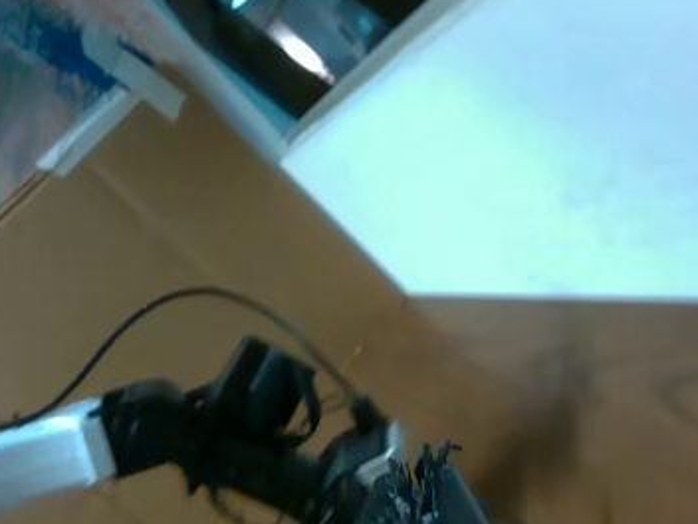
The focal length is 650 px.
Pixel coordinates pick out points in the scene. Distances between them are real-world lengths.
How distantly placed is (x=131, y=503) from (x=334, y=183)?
634 millimetres

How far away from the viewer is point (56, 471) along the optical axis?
0.483m

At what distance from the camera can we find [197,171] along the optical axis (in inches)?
45.00

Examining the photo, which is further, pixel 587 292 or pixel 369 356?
pixel 369 356

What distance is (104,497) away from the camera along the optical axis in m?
1.080

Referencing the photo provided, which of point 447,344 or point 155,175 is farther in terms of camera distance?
point 155,175

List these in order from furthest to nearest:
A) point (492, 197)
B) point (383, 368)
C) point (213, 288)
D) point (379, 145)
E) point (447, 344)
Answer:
point (213, 288) → point (383, 368) → point (447, 344) → point (379, 145) → point (492, 197)

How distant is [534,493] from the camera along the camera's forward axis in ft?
1.903

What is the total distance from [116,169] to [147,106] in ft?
0.399

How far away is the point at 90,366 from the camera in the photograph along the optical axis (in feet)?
3.533

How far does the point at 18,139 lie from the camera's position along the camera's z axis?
3.475ft

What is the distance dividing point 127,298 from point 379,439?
2.290ft

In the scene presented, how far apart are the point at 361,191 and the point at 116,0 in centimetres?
53.2

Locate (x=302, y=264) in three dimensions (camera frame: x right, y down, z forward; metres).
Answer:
(-0.083, 0.006, 1.196)

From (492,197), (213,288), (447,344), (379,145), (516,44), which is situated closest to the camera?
(516,44)

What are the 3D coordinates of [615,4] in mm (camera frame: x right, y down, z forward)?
(179, -172, 423)

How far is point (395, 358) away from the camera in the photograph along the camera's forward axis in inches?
41.83

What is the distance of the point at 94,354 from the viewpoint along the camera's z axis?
108.0 cm

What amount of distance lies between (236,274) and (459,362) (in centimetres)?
45.8

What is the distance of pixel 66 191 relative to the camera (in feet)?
3.529

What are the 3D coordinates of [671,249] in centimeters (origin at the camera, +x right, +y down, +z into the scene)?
(29.8, -1.2, 57.3)

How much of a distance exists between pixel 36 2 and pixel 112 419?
0.853m

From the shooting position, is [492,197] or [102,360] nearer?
[492,197]
